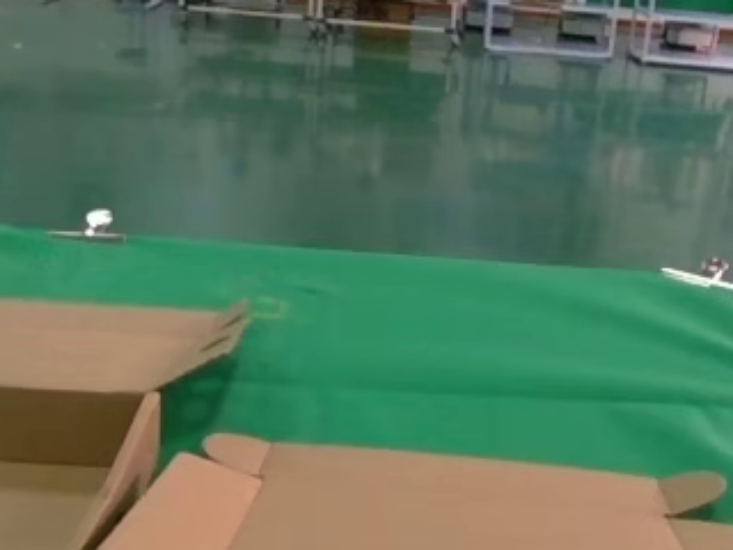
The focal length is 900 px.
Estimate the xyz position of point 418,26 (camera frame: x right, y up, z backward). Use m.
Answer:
(0.381, 1.828, -6.518)

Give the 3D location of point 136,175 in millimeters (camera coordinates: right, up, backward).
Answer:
(-953, 417, -3747)

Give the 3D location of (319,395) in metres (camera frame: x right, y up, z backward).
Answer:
(-0.032, -0.084, -0.636)

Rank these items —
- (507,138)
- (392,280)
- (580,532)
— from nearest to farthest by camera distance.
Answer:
(580,532), (392,280), (507,138)

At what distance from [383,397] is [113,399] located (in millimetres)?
196

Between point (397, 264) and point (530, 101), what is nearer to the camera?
point (397, 264)

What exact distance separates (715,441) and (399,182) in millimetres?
3312

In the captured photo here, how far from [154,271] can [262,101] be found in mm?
4123

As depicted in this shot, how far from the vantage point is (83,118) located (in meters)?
4.401

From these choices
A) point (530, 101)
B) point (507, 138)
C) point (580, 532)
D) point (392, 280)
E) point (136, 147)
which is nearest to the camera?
point (580, 532)

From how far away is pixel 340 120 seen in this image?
183.00 inches

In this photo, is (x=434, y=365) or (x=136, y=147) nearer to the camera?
(x=434, y=365)

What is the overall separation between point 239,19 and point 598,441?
6.472 meters

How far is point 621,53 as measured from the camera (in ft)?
21.054

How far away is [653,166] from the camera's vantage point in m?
4.313

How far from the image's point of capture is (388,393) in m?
0.644

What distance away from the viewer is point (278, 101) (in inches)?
191.08

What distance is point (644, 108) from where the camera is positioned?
530.2cm

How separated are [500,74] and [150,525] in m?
5.657

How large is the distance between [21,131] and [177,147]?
0.728m

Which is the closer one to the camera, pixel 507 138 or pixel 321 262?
pixel 321 262

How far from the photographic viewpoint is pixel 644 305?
2.620 ft

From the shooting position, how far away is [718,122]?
512.5cm
